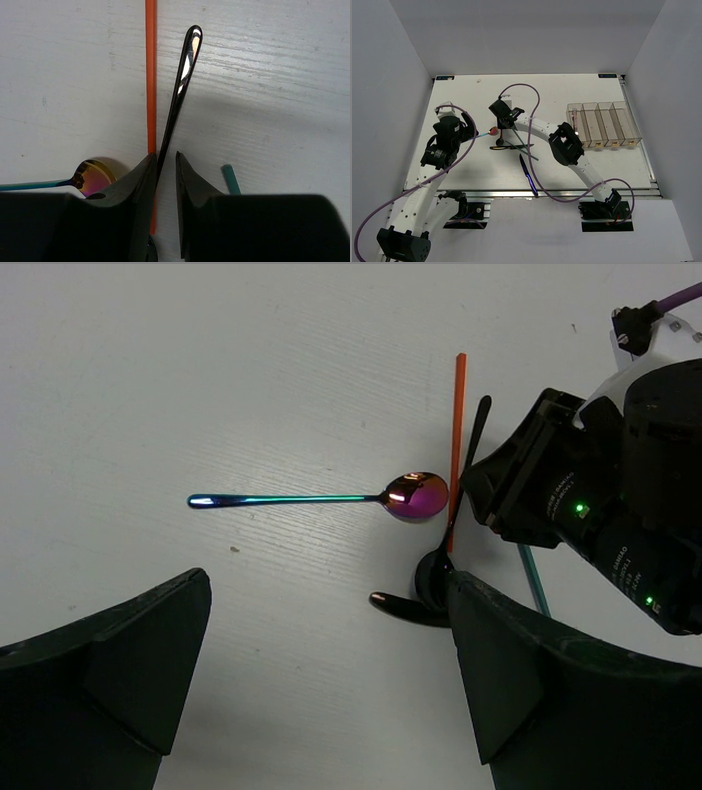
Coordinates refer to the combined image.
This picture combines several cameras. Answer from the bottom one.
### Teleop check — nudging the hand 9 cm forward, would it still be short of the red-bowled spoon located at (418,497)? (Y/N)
Y

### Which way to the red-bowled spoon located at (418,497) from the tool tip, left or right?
It's right for the red-bowled spoon located at (418,497).

